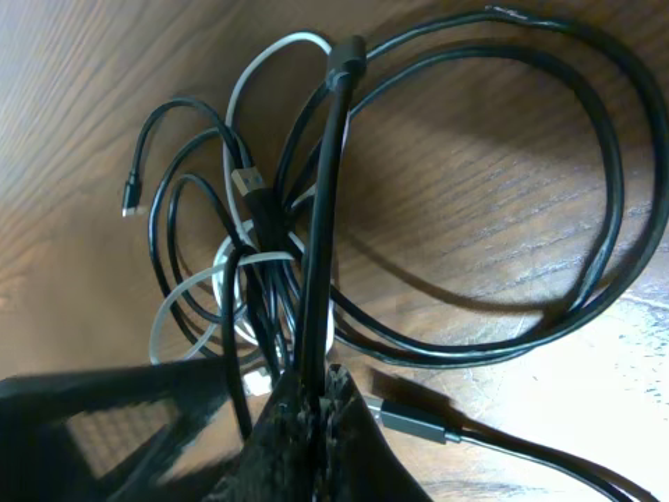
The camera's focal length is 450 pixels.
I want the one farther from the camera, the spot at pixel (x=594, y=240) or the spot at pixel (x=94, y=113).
The spot at pixel (x=94, y=113).
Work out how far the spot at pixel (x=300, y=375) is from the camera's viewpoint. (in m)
0.094 m.
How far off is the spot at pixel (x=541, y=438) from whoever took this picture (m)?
0.171 m.
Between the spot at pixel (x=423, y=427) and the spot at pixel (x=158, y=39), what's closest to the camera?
The spot at pixel (x=423, y=427).
